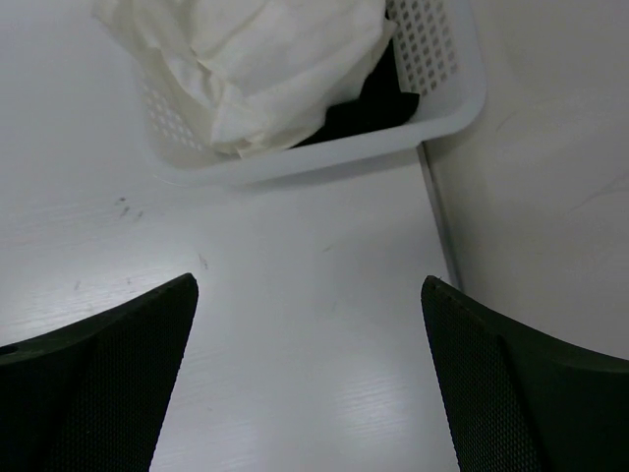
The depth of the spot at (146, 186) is 14.6 inches.
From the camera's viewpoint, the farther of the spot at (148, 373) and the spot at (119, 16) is the spot at (119, 16).
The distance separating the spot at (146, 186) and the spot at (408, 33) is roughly 11.2 inches.
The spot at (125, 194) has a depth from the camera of 14.5 inches.
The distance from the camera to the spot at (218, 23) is 12.0 inches.
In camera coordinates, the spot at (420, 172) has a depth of 15.5 inches.
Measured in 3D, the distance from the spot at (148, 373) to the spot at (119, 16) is 10.8 inches.
